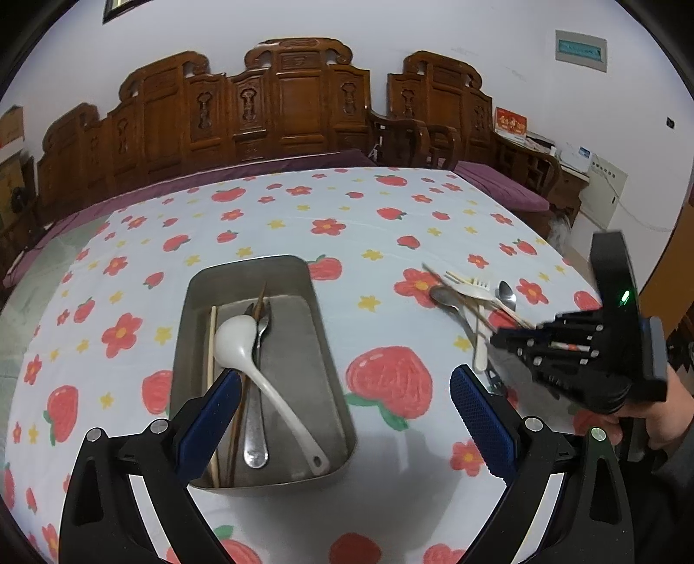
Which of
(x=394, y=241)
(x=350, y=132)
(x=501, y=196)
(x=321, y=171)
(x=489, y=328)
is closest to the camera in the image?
(x=489, y=328)

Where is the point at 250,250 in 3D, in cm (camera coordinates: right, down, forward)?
(-13.8, -6.4, 36.0)

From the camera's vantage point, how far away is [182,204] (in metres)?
0.49

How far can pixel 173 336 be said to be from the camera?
9.67 inches

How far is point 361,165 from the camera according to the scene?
101.4 centimetres

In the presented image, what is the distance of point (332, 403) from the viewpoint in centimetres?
20.9

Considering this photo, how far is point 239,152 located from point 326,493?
130.0 cm

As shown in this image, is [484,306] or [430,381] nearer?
[430,381]

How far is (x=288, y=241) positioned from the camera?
379 millimetres

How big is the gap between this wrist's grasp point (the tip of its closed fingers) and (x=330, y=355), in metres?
0.10

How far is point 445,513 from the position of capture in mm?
138

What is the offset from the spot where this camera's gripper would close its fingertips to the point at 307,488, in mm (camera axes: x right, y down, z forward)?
(-28, 105, 25)

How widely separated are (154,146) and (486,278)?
1.45 m

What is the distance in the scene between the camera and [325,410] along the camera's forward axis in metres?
0.20

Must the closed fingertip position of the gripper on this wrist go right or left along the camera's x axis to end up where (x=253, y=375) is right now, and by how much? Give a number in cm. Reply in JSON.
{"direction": "left", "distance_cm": 7.6}

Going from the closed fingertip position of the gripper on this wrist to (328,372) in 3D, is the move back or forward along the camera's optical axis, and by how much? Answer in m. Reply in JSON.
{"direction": "forward", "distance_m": 0.097}

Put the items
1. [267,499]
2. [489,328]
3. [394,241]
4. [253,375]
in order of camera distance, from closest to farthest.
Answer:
[267,499], [253,375], [489,328], [394,241]

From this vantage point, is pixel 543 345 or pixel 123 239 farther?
pixel 123 239

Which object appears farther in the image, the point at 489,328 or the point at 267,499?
the point at 489,328

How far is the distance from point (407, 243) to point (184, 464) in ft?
1.25

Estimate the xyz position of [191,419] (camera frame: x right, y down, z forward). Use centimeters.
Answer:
(-5.1, 4.1, 7.0)

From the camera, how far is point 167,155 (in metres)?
0.94

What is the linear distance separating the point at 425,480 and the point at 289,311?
208 millimetres

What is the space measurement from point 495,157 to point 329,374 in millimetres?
1650

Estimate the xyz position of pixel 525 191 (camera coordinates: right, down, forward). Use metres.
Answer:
(0.834, -0.484, 0.974)

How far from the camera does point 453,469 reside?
0.17m

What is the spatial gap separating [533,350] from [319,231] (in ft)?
1.08
